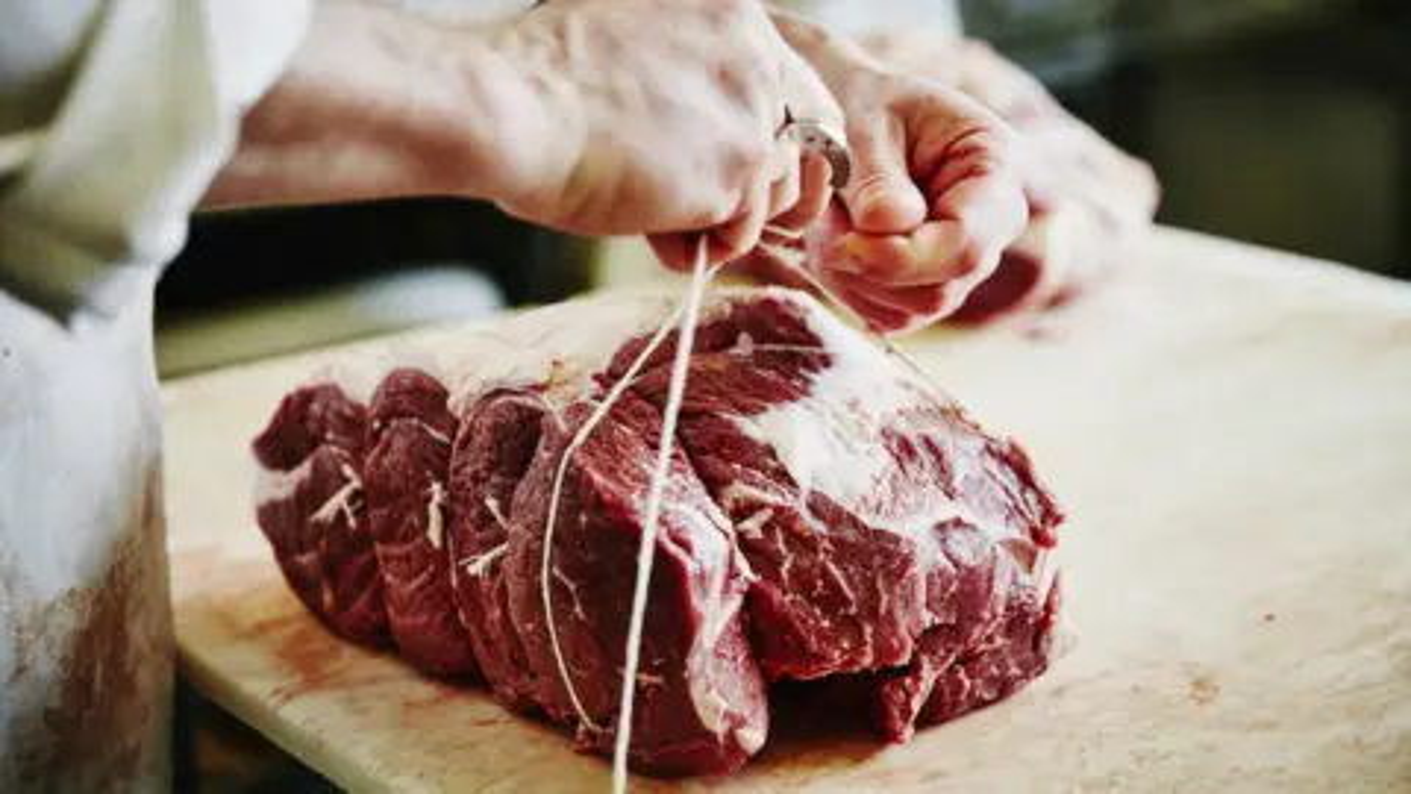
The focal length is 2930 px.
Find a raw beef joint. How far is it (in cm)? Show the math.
Location: (739, 542)
Edges: (268, 477), (1050, 566)
Size in pixels = sqrt((1050 - 268)**2 + (566 - 477)**2) = 787 px
Physical size ~ 30.0 cm
Distance = focal length * physical size / size in pixels = 2930 * 30.0 / 787 = 111.7 cm
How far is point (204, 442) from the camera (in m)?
1.433
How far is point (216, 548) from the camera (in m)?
1.307
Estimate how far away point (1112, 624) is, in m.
1.208
